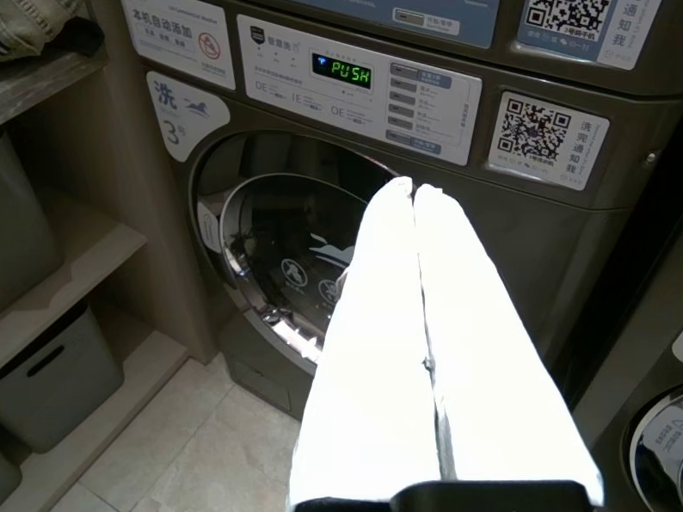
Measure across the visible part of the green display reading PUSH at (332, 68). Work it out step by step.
Real size ≈ 6.8 cm
Endpoints: (312, 63), (370, 79)
Size in the image = √((370 − 312)² + (79 − 63)²) = 60 px
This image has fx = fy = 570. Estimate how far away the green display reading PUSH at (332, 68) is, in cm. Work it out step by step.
Depth = focal length × real size / size in the image = 570 × 6.8 / 60 = 64.6 cm
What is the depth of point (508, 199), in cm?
61.7
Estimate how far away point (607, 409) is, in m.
0.773
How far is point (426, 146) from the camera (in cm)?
61.7
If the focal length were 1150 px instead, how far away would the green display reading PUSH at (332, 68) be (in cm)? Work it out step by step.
Depth = focal length × real size / size in the image = 1150 × 6.8 / 60 = 130.3 cm
